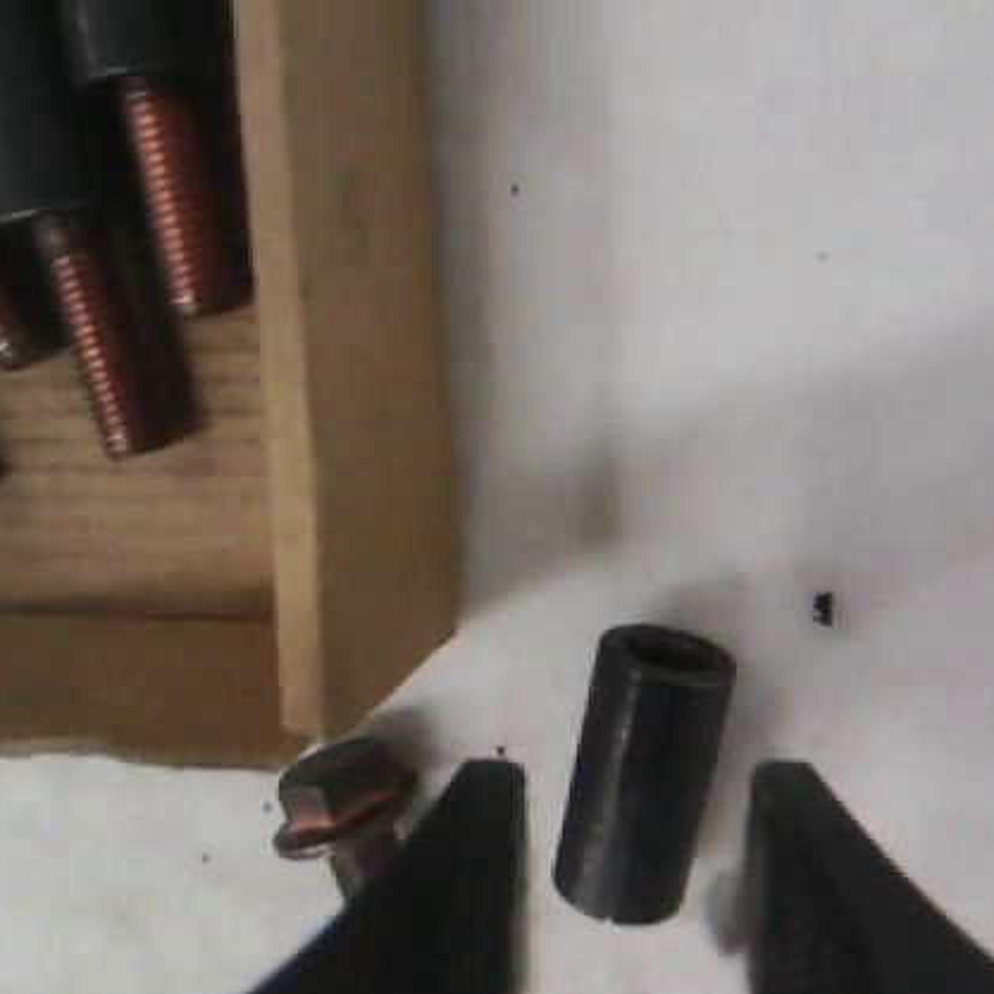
Suppose a toy car drives from the shallow brown cardboard box near (220, 597) straight to the photo's left side. Does it have to cross the middle of the photo? -> No.
Where would you grab the copper-coloured hex-head bolt near (72, 239), its right or left side, to pull it in toward the middle of the image? -> Right.
